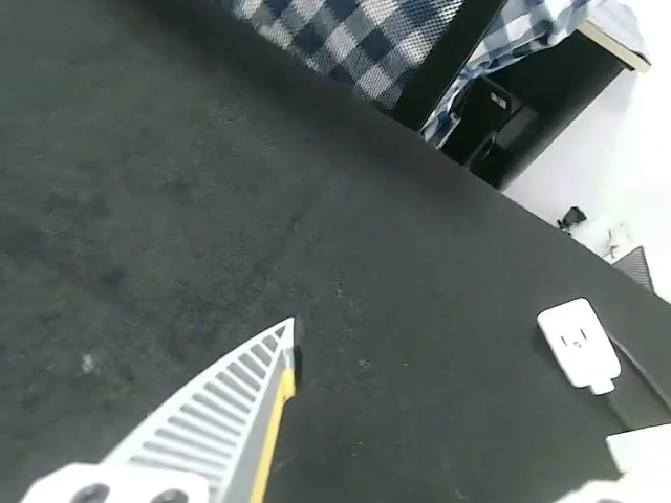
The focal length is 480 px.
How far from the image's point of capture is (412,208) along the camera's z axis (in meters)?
0.33

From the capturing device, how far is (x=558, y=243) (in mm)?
381

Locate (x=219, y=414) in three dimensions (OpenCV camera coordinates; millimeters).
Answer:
(-21, 33, 94)

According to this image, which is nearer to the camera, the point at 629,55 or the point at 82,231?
the point at 82,231

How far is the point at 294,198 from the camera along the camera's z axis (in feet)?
0.94

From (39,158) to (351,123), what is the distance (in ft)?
0.69

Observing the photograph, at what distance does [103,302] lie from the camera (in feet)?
0.66

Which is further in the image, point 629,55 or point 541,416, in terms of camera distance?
point 629,55

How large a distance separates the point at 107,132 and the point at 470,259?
0.770 ft

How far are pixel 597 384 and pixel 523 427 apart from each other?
63 mm

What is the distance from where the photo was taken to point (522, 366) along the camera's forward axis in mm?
281

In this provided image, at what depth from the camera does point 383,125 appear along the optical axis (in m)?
0.38

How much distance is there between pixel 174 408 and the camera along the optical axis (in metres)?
0.09

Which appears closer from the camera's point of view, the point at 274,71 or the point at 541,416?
the point at 541,416

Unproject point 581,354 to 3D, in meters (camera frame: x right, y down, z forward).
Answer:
(0.152, 0.063, 0.282)

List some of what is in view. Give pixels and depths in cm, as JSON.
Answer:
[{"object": "dark slanted bar", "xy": [456, 53], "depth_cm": 40.8}, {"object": "white wall", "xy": [598, 157], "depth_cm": 134.6}, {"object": "black box", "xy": [503, 116], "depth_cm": 125.9}]

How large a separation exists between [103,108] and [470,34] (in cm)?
29.0

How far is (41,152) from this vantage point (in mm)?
231
